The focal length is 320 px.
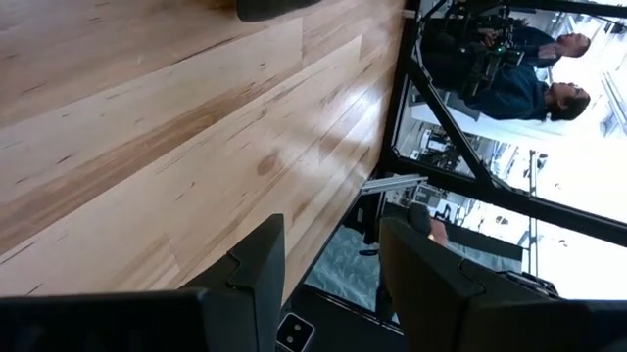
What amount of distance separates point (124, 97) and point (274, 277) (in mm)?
118

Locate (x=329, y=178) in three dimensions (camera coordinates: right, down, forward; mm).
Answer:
(19, -1, 448)

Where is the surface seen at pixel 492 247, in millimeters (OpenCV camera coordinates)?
(1474, 578, 2635)

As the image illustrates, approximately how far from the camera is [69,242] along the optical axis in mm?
141

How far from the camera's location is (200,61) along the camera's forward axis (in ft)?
0.58

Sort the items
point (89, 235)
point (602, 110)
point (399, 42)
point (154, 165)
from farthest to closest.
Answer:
1. point (602, 110)
2. point (399, 42)
3. point (154, 165)
4. point (89, 235)

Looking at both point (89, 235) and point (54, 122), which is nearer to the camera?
point (54, 122)

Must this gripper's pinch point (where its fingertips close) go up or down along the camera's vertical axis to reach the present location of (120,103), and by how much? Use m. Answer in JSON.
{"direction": "up", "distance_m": 0.053}

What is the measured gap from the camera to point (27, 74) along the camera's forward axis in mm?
109

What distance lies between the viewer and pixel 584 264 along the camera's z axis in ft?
12.27

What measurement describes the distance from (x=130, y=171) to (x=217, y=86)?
0.235 feet

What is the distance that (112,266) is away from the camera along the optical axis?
0.546 ft

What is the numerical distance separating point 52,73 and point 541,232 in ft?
16.30

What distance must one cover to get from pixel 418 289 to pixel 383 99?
53.9cm

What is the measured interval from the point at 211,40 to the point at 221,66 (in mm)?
17

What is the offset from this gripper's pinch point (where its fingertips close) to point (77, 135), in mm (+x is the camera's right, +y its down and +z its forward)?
(-109, -37, 21)

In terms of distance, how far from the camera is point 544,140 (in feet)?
13.34

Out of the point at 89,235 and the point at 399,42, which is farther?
the point at 399,42

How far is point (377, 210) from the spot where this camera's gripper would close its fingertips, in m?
0.72

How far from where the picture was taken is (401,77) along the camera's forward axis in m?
0.59

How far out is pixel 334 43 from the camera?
12.68 inches

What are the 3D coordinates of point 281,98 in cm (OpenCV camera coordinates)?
(-2.8, -6.7, 26.4)

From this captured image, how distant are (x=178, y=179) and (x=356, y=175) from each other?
1.383 feet

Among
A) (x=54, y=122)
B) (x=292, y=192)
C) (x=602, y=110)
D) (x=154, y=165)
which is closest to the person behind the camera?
(x=54, y=122)

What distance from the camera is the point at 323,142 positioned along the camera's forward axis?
1.248 ft

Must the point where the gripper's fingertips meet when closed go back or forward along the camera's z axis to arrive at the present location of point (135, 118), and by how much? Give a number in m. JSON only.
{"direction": "forward", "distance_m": 0.042}
